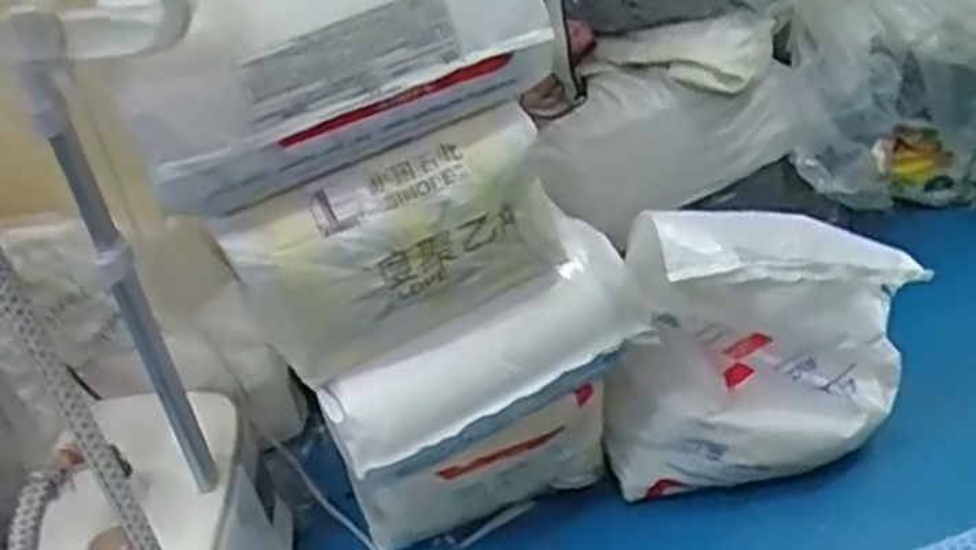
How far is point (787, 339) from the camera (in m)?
1.13
